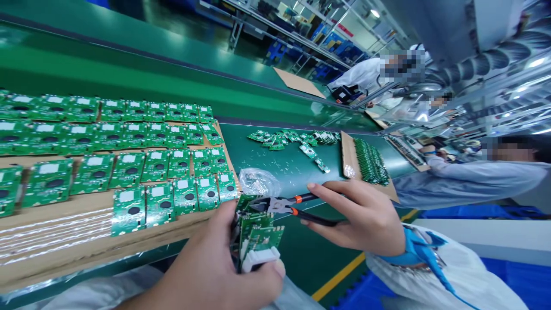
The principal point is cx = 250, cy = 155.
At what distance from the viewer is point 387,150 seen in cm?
106.2

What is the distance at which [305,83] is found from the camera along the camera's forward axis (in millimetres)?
958

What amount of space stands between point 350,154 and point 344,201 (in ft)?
1.926

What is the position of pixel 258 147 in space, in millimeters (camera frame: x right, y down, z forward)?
(23, -32, 406)

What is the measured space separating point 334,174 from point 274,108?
64.4 cm

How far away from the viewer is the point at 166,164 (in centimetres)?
22.2

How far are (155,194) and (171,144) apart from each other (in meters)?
0.111

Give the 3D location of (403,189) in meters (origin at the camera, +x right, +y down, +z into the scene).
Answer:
(1.786, 0.525, 1.588)

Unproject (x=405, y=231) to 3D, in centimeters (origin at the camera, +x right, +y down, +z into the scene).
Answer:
(17.5, 11.5, 15.4)

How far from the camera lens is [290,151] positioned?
455 millimetres

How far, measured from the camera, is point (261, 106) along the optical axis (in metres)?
0.795

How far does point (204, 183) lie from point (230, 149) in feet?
0.531

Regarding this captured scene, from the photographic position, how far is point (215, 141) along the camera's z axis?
0.285 meters

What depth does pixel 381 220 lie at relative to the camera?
0.427 ft

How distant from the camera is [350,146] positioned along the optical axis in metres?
0.654

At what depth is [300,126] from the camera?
0.583 m

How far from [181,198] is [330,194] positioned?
201 mm
